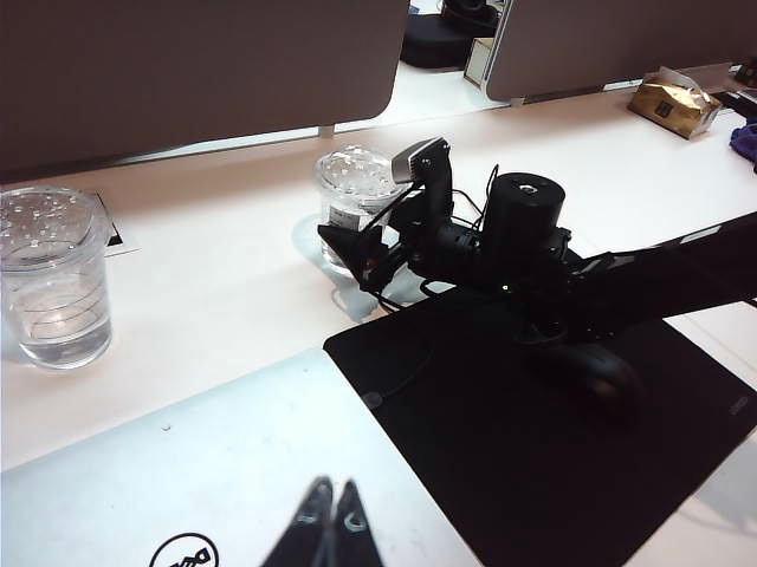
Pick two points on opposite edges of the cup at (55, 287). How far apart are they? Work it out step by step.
Physical span ≈ 14.3 cm
Opposite edges: (54, 186), (56, 367)
Span in pixels = √((56 - 54)² + (367 - 186)²) = 181 px
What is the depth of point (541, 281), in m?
0.460
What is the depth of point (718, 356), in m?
0.586
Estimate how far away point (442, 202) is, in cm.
51.7
